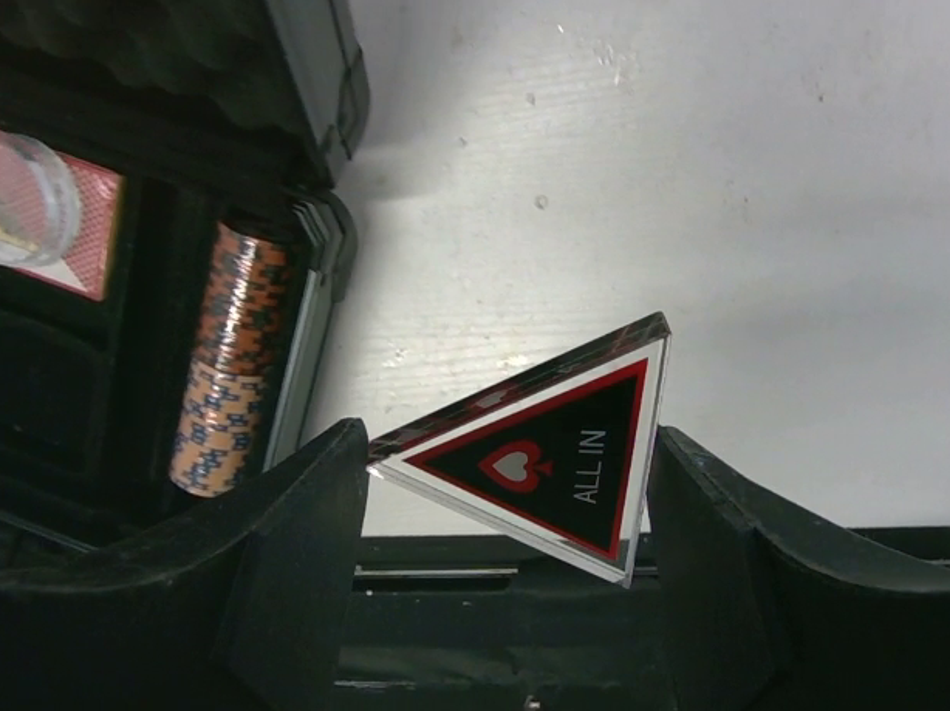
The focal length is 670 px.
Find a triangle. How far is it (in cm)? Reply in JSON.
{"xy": [531, 456], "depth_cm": 13.5}
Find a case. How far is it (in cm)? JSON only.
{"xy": [184, 82], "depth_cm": 26.0}
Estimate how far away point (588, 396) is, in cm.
12.8
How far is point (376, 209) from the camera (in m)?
0.331
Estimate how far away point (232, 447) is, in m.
0.328
